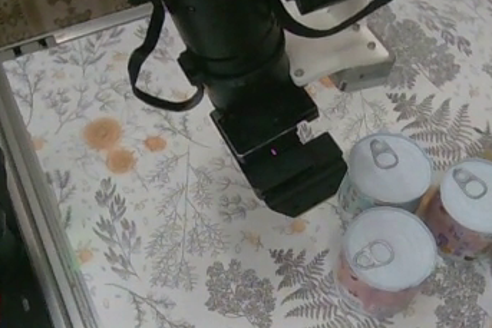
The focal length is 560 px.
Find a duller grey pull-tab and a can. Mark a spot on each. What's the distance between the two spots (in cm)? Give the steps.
Duller grey pull-tab: at (471, 185), depth ≈ 48.3 cm
Can: at (389, 254), depth ≈ 44.7 cm
Difference in the image plane ≈ 9.7 cm
Depth difference = 48.3 − 44.7 = 3.6 cm
Distance = √(difference in the image plane² + depth difference²) = √(9.7² + 3.6²) = 10.3 cm
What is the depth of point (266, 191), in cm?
36.3
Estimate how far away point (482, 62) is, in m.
0.644
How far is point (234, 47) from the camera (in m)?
0.304
